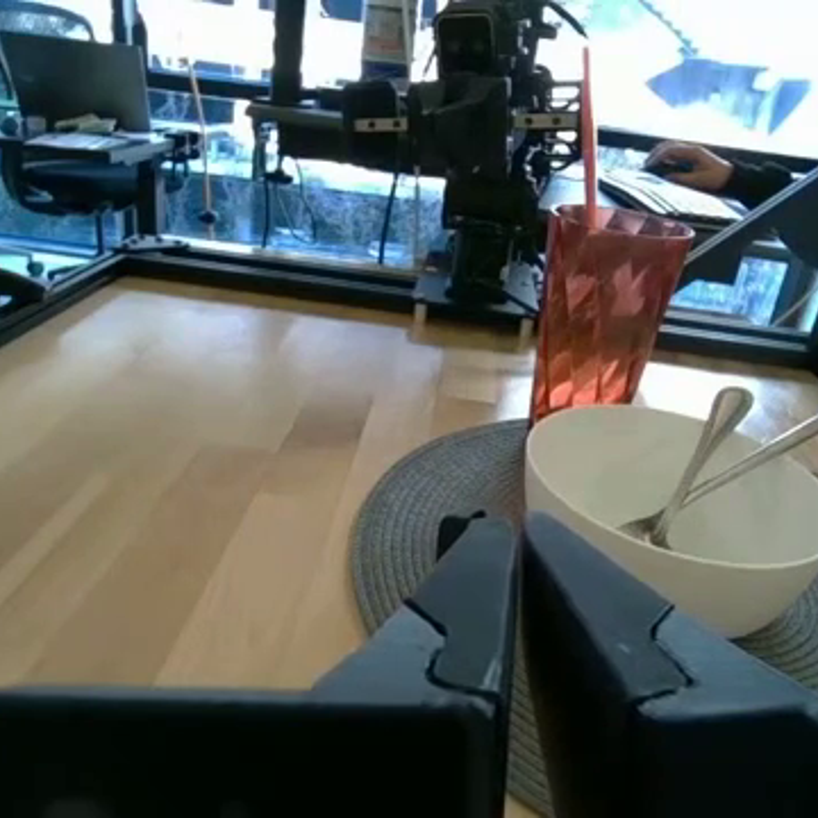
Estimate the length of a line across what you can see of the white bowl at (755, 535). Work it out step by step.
Actual size ~ 15.7 cm
Edges: (554, 413), (809, 583)
Size in pixels = sqrt((809 - 554)**2 + (583 - 413)**2) = 306 px
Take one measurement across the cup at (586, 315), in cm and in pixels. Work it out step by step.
Actual size ~ 7.7 cm
Edges: (542, 311), (660, 324)
Size in pixels = sqrt((660 - 542)**2 + (324 - 311)**2) = 119 px
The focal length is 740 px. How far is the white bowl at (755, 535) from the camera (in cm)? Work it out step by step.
Depth = focal length * actual size / size in pixels = 740 * 15.7 / 306 = 38.0 cm
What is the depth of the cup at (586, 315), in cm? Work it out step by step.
Depth = focal length * actual size / size in pixels = 740 * 7.7 / 119 = 47.9 cm
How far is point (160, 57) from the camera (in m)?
2.896
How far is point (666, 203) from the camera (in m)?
1.008
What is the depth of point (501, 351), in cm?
67.9
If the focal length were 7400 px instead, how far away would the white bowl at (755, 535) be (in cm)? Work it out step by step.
Depth = focal length * actual size / size in pixels = 7400 * 15.7 / 306 = 379.7 cm
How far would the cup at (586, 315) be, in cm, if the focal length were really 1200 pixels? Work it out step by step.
Depth = focal length * actual size / size in pixels = 1200 * 7.7 / 119 = 77.6 cm
